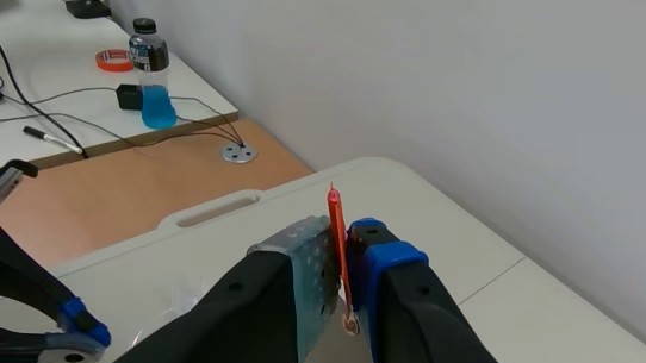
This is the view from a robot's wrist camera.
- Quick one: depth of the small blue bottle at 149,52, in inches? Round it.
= 36
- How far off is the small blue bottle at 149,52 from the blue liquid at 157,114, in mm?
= 148
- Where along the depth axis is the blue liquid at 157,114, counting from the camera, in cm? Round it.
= 101
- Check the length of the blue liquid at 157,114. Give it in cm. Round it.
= 9
